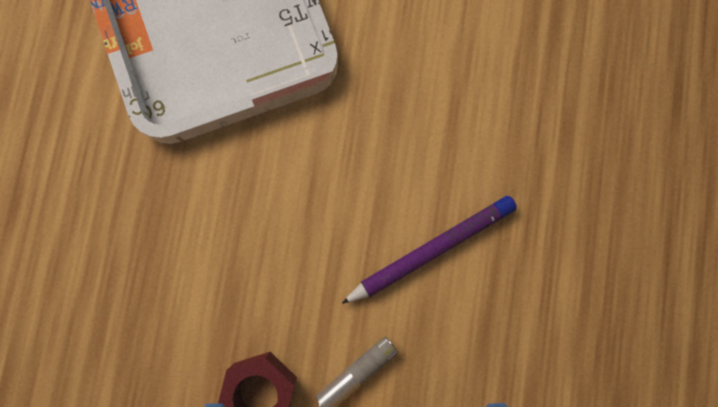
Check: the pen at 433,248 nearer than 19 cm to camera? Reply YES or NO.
NO
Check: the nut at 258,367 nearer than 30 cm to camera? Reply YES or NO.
YES
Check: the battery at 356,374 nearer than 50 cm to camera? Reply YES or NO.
YES
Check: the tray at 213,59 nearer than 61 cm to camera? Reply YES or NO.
YES
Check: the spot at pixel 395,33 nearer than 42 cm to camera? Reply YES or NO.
YES
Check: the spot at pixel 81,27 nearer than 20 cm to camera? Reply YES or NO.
NO
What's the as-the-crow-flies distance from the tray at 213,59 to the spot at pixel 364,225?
roughly 11.7 cm
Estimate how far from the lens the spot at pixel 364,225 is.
roughly 25.4 cm
